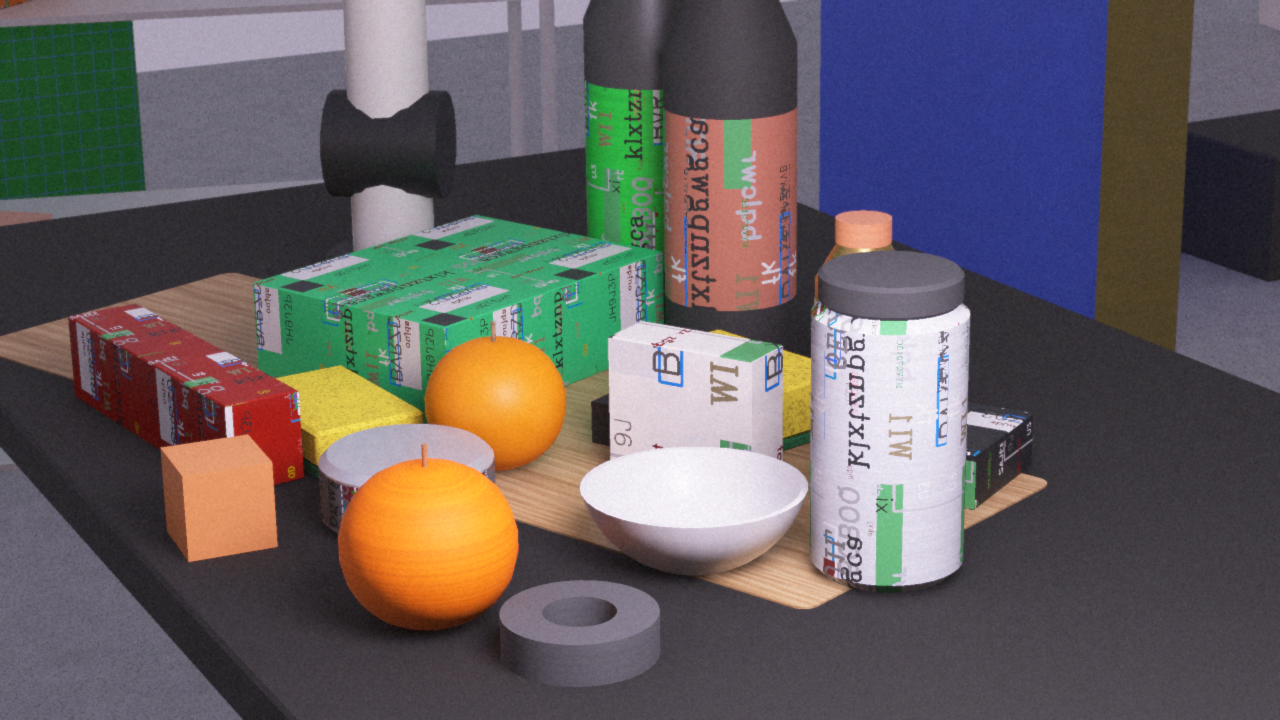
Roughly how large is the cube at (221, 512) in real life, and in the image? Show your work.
Physical size ≈ 5.7 cm
Edge pixels: (211, 440), (228, 554)
Size in the image = √((228 − 211)² + (554 − 440)²) = 115 px
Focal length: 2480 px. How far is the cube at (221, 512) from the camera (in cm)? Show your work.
Depth = focal length × physical size / size in the image = 2480 × 5.7 / 115 = 122.9 cm
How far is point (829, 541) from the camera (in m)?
1.118
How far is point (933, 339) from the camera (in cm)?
107.8
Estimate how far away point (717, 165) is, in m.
1.379
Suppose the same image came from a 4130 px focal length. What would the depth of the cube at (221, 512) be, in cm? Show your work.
Depth = focal length × physical size / size in the image = 4130 × 5.7 / 115 = 204.7 cm
